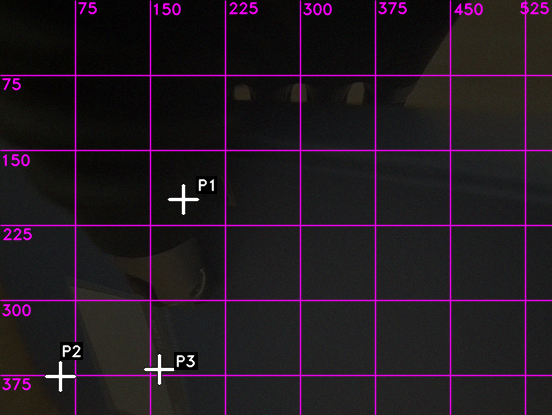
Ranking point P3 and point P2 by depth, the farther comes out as point P2.
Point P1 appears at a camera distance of 7.0 cm.
